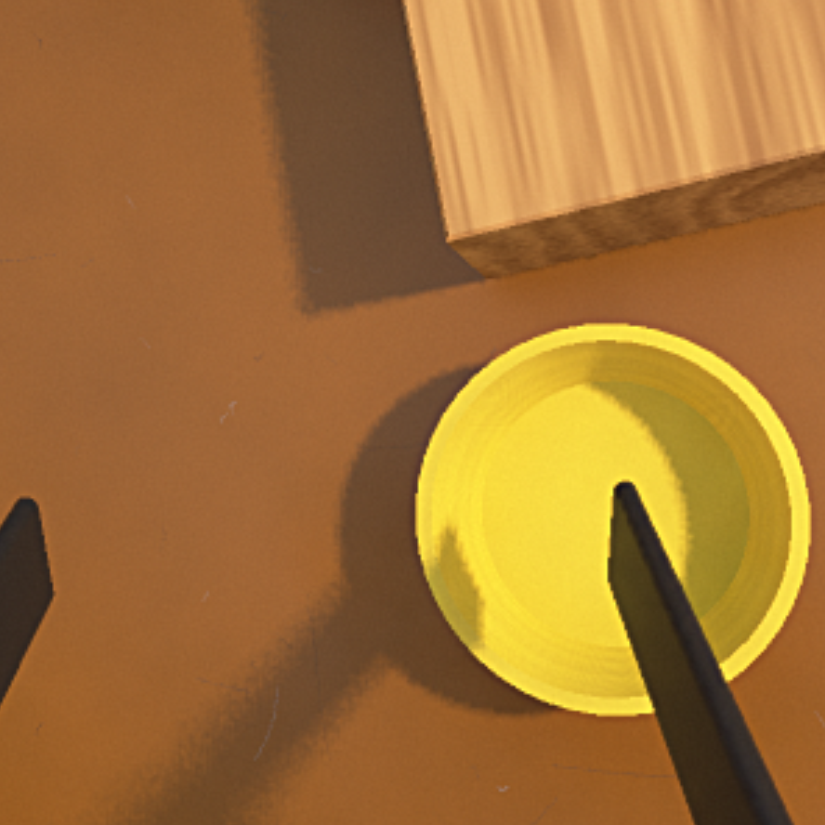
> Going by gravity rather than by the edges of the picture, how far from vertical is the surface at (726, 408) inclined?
Approx. 18°
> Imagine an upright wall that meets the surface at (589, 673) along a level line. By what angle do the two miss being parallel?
Approx. 18°
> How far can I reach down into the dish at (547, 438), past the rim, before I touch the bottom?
Approx. 0.02 meters
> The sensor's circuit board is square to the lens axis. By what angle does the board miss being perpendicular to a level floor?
Approx. 75°
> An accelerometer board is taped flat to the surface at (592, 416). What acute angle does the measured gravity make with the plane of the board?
Approx. 90°
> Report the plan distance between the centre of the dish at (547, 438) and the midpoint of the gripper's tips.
Approx. 0.04 meters
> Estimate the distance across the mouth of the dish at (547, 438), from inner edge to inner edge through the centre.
Approx. 0.06 meters
